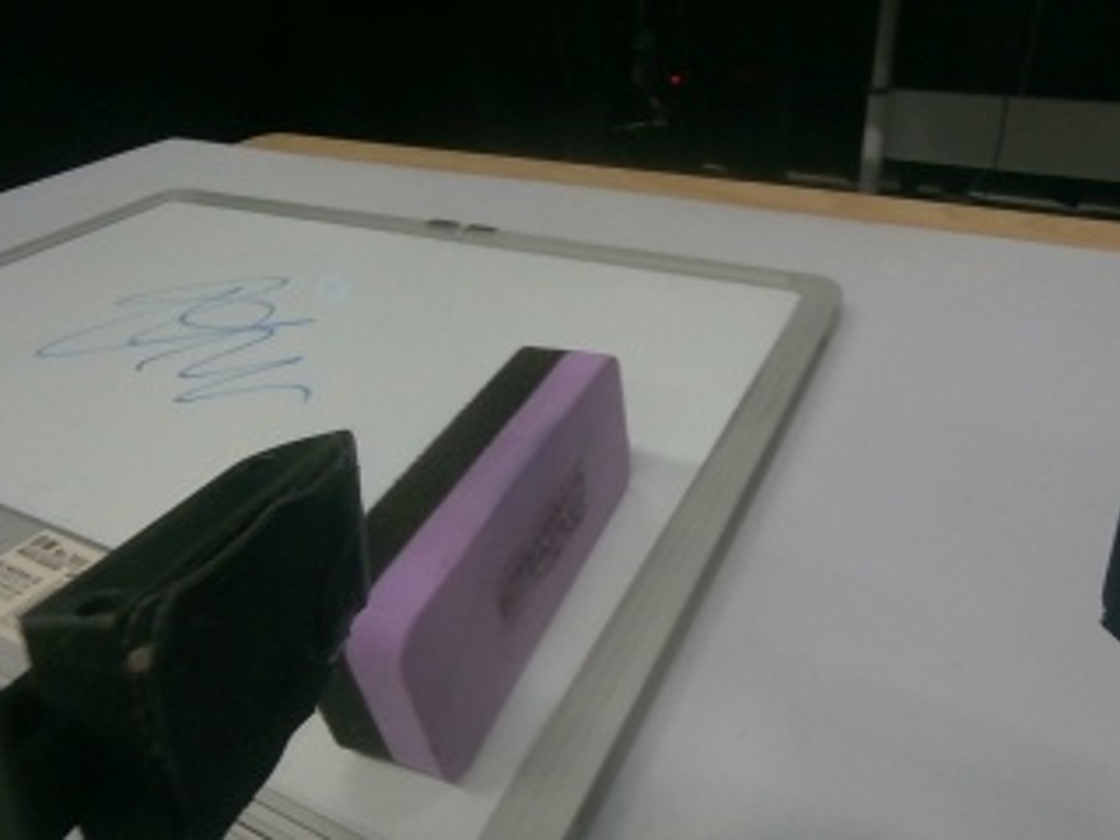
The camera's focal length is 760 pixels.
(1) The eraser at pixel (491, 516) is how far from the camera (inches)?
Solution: 6.5 inches
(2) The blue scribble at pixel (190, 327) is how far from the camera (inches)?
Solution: 13.7 inches
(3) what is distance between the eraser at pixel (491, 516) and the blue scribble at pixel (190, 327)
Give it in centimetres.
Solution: 26.3 centimetres
